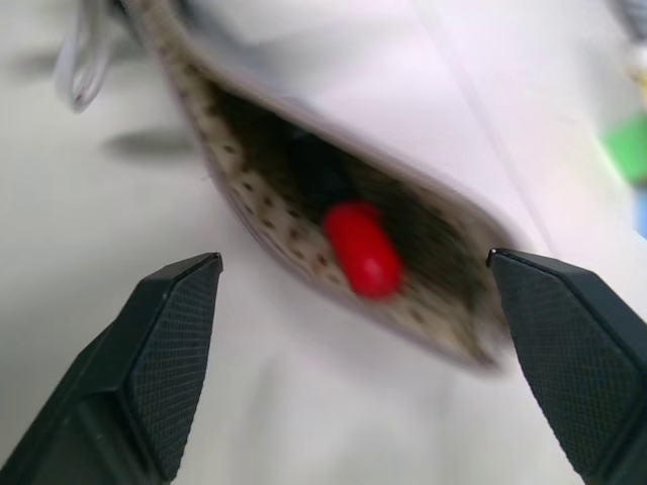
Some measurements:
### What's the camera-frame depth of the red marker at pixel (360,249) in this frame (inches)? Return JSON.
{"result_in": 6.9}

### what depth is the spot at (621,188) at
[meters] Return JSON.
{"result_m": 0.376}

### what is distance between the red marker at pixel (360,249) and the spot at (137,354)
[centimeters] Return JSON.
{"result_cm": 12.5}

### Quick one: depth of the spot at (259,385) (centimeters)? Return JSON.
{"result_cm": 17.6}

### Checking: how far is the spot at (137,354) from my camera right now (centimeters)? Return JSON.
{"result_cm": 6.0}

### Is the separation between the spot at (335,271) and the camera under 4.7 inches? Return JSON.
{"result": false}

